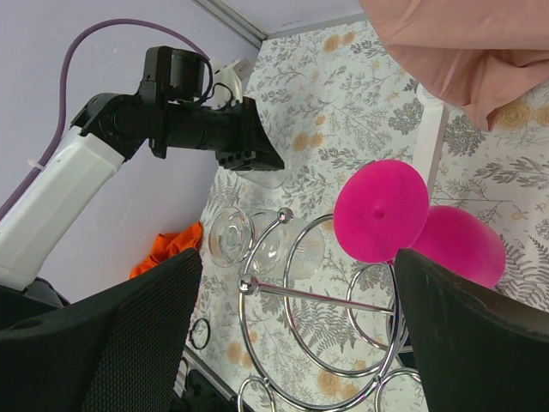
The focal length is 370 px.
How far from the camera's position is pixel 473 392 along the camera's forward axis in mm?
80

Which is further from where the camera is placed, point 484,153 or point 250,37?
point 250,37

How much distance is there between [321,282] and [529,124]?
353 millimetres

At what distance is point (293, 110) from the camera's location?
737 millimetres

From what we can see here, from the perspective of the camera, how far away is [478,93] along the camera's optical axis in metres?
0.436

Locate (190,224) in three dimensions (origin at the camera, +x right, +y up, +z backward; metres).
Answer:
(-0.200, -0.045, -0.912)

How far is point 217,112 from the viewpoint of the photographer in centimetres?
51.8

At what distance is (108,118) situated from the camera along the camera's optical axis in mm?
424

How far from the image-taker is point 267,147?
579 millimetres

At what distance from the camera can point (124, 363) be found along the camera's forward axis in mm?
88

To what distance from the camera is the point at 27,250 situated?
0.412m

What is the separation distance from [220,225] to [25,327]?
10.82 inches

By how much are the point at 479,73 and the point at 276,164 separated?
30.7cm

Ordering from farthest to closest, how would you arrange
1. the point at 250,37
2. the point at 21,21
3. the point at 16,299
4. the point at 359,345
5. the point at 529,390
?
the point at 250,37, the point at 21,21, the point at 359,345, the point at 16,299, the point at 529,390

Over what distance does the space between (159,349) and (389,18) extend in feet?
1.085

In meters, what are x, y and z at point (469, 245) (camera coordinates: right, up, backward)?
(0.161, -0.033, -0.295)

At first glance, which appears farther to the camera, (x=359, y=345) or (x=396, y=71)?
(x=396, y=71)

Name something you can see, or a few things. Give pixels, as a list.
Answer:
- magenta glass (382, 210)
